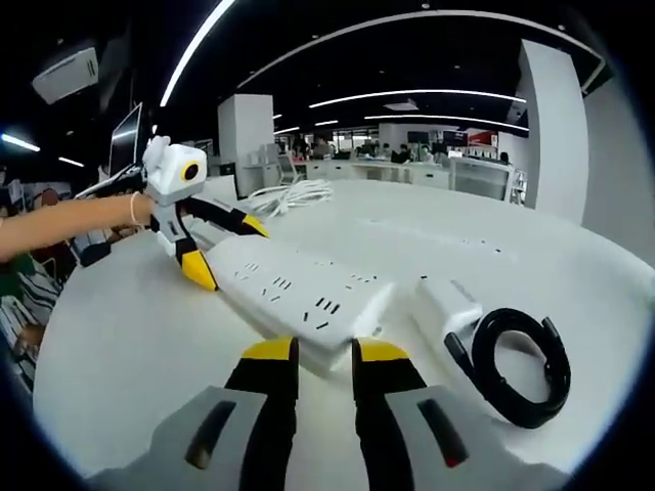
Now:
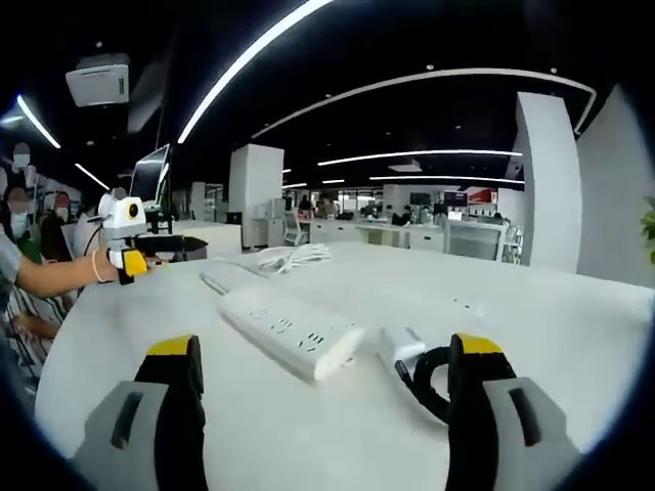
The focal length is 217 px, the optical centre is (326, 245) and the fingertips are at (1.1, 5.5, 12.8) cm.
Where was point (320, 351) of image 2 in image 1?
[337, 327]
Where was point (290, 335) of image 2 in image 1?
[289, 302]
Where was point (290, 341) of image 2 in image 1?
[290, 311]
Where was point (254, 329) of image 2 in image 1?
[241, 295]
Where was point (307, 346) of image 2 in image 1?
[316, 319]
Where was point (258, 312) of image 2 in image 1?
[245, 270]
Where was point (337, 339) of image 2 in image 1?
[360, 307]
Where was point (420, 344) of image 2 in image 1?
[475, 307]
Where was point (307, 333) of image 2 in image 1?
[314, 299]
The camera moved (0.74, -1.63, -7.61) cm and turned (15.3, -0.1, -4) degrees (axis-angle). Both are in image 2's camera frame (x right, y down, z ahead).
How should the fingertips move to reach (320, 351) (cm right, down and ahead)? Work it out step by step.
In image 1: (337, 327)
Lens distortion: too large to triangulate
Depth by eye ≈ 18.4 cm
Right of the camera ≈ -0.5 cm
Down from the camera ≈ 9.8 cm
From the fingertips = (right, down, depth) - fingertips = (-0.5, 9.8, 18.4) - (1.1, 5.5, 12.8) = (-1.6, 4.3, 5.6) cm
Would closing now pinch that exact spot? no
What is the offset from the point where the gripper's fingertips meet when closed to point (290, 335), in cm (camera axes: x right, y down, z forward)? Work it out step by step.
In image 1: (289, 302)
Lens distortion: too large to triangulate
Depth by eye ≈ 21.0 cm
Right of the camera ≈ -3.7 cm
Down from the camera ≈ 9.3 cm
From the fingertips = (right, down, depth) - fingertips = (-3.7, 9.3, 21.0) - (1.1, 5.5, 12.8) = (-4.8, 3.8, 8.2) cm
Would closing now pinch that exact spot? no
